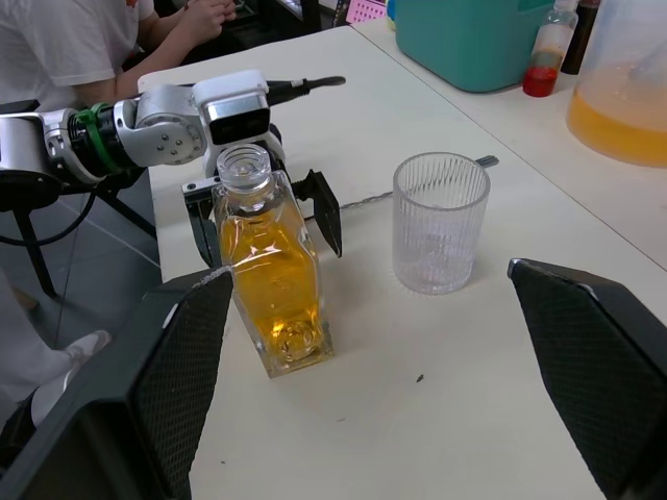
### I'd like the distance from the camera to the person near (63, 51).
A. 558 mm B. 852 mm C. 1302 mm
B

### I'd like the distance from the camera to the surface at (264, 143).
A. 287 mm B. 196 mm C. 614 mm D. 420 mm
A

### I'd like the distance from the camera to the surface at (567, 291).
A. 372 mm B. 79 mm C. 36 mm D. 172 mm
B

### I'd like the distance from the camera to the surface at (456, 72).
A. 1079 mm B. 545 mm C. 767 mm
B

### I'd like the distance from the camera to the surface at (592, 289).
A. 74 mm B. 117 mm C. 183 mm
A

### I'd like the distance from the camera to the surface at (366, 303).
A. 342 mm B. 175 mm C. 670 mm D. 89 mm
A

